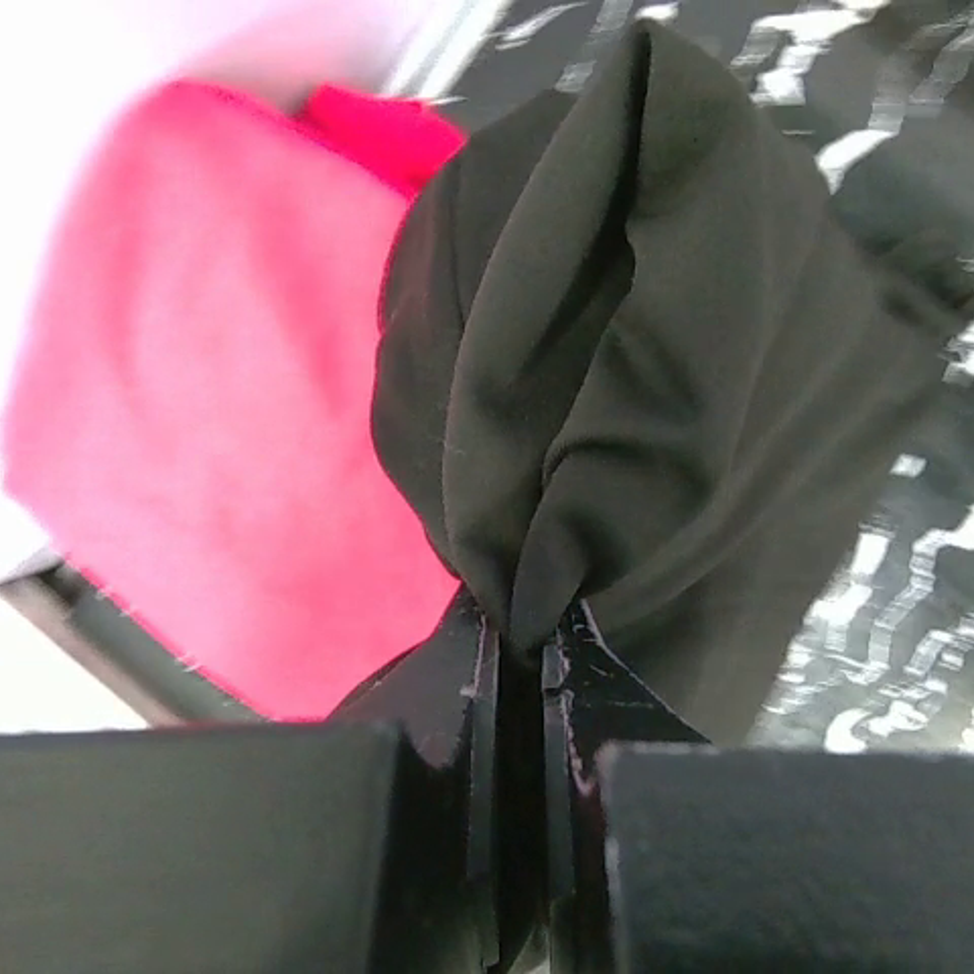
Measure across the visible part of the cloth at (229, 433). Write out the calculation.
Real size ≈ 22.7 cm
Endpoints: (226, 688), (234, 93)
Size in pixels = √((234 - 226)² + (688 - 93)²) = 595 px
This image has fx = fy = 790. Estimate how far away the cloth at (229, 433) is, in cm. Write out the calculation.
Depth = focal length · real size / size in pixels = 790 · 22.7 / 595 = 30.1 cm
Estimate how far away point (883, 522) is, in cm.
32.8
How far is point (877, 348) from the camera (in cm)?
29.4
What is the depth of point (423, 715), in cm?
8.6
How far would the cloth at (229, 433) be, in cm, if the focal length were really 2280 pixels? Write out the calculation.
Depth = focal length · real size / size in pixels = 2280 · 22.7 / 595 = 87.0 cm
